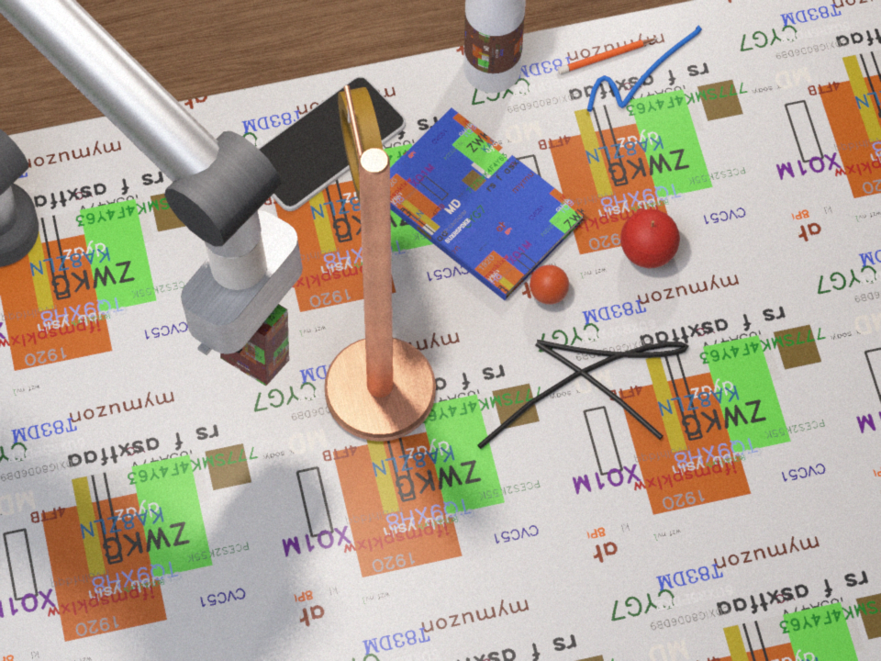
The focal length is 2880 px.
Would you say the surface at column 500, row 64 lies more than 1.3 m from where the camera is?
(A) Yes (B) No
A

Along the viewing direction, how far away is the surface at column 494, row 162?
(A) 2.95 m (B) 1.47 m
A

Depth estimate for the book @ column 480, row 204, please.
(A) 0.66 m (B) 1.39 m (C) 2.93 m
C

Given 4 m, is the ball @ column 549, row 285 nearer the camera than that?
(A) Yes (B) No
A

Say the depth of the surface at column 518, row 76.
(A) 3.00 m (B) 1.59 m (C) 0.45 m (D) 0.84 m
A

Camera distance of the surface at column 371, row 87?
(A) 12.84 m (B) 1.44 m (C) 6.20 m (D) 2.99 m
D

